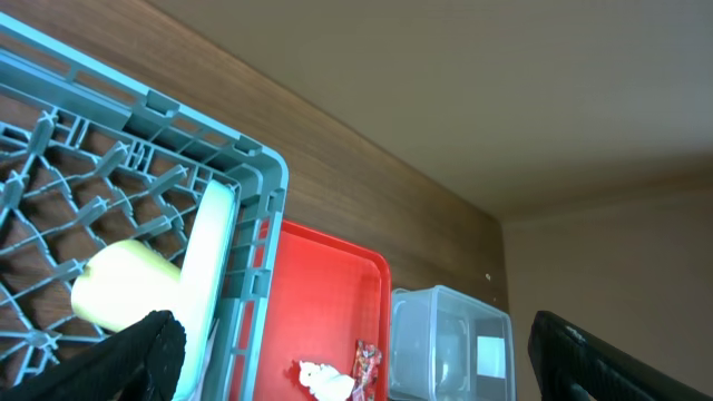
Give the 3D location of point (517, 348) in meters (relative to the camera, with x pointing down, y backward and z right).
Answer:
(0.401, -0.984, 0.439)

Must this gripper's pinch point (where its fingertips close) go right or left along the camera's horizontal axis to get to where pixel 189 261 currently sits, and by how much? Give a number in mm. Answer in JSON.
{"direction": "left", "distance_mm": 106}

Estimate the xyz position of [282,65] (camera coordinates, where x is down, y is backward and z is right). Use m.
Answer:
(-0.201, -0.531, -0.110)

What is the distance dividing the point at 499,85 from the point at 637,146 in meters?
0.344

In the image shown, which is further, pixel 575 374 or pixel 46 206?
pixel 46 206

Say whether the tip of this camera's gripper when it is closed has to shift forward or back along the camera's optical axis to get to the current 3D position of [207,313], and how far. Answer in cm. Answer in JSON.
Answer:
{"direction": "forward", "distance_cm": 14.1}

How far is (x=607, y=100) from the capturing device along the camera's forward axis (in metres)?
0.560

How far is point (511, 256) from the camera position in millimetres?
1064

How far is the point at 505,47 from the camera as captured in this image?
473mm

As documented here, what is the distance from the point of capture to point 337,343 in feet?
1.788

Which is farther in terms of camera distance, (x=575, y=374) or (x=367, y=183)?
(x=367, y=183)

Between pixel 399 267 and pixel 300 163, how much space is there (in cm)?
28.4

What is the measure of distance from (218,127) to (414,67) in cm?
29.2

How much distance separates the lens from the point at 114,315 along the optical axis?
0.960 feet

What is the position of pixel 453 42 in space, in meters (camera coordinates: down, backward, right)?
(-0.208, -0.471, 0.127)

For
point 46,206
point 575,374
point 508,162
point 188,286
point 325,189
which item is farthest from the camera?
point 508,162

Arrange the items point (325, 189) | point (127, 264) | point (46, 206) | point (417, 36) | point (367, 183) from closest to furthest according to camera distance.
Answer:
point (127, 264)
point (46, 206)
point (417, 36)
point (325, 189)
point (367, 183)

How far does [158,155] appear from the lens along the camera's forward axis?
405 millimetres

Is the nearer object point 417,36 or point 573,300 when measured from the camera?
point 417,36

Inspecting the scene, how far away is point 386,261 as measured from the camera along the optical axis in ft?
2.109

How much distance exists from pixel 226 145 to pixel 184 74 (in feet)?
0.463

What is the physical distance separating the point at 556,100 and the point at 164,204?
578mm

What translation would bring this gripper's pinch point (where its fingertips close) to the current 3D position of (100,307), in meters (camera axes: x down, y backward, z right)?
(0.053, -0.195, -0.207)

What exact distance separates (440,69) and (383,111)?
13.3cm

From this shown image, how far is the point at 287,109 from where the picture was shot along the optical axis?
574 mm

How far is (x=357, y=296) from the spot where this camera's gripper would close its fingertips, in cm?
51.4

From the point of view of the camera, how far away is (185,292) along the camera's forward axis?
22.6 centimetres
